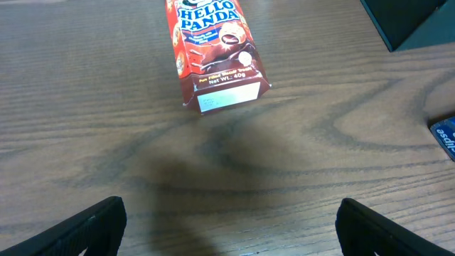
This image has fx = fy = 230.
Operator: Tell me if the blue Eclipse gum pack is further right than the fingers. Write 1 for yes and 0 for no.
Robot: 1
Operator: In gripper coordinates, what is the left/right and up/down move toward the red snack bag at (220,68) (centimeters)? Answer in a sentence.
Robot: The gripper should go 0.6cm left and 3.2cm up.
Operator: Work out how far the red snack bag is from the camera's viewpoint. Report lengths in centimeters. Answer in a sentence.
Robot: It's roughly 19.2cm from the lens.
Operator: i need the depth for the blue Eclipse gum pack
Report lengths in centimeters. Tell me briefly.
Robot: About 21.4cm.
